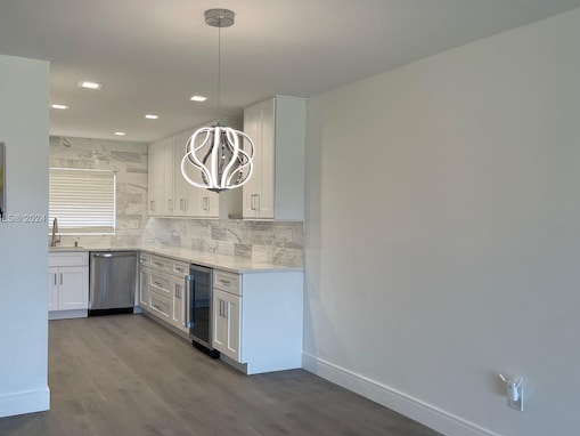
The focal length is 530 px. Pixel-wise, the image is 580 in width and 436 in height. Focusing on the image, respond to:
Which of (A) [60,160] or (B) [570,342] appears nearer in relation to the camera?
(B) [570,342]

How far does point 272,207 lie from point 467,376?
2.14 m

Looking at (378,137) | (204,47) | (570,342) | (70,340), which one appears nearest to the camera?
(570,342)

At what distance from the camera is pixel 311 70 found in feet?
12.6

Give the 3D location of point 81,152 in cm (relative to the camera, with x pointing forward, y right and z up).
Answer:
(732, -291, 91)

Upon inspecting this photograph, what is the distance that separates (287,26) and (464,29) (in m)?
0.98

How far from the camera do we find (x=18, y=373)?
3534mm

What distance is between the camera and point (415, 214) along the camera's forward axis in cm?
364

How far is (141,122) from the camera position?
5.97 m

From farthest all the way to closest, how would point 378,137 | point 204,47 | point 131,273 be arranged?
point 131,273 → point 378,137 → point 204,47

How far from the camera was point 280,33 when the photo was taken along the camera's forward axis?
3068 mm

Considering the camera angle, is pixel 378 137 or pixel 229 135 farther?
pixel 378 137

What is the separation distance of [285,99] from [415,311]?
2175 millimetres

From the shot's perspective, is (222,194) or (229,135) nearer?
(229,135)

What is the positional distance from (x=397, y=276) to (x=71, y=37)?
2.62 m

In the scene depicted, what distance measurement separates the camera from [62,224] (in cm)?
727

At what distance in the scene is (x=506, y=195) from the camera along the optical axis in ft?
10.0

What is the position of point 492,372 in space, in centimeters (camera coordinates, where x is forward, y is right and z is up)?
(312, 116, -89)

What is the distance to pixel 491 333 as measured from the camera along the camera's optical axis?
313cm

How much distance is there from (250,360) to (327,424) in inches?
45.9

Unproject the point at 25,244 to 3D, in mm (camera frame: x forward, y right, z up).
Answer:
(3538, -1792, -182)

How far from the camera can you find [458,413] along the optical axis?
3317 mm

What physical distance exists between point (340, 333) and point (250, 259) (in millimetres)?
1623
